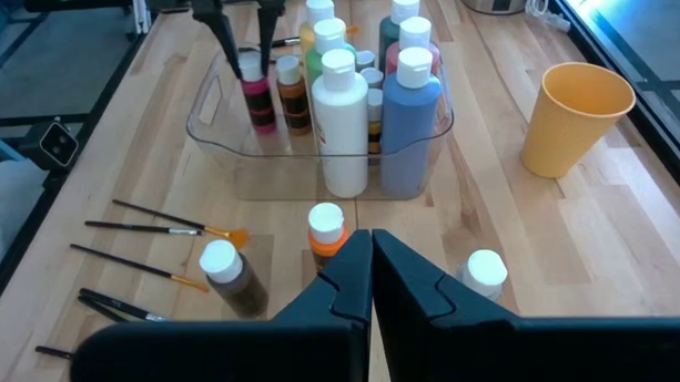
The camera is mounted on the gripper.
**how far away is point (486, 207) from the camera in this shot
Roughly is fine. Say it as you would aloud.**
Thirty-nine centimetres

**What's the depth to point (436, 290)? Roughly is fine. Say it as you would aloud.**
Seven centimetres

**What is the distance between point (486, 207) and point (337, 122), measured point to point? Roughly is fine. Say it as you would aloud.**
Twenty centimetres

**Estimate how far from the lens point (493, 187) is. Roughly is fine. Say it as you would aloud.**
Forty centimetres

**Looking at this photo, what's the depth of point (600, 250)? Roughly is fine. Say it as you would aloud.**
Thirty-five centimetres

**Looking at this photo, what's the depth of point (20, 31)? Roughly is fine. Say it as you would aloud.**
Two hundred thirty-one centimetres

